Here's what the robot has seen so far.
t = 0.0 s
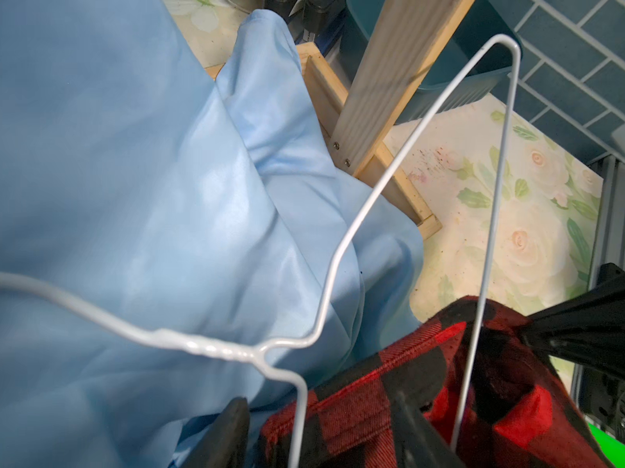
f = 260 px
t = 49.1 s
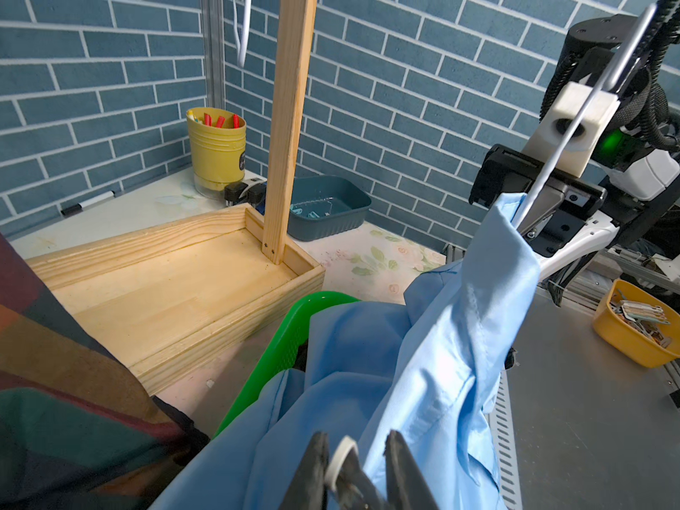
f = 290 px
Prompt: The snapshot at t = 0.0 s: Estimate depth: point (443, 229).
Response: 31.8 centimeters

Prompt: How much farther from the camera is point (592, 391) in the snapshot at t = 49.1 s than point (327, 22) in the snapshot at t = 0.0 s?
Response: 17.1 centimeters

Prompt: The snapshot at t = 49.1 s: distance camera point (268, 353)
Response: 33.1 centimeters

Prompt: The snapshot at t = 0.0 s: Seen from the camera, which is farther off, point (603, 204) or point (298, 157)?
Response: Point (603, 204)

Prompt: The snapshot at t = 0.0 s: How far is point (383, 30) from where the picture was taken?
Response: 17.7 centimeters

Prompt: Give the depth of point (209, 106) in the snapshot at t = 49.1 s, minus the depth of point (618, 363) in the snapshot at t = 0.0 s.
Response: 70.0 centimeters

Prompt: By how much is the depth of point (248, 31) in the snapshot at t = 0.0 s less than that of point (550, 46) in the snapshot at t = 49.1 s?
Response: 31.9 centimeters

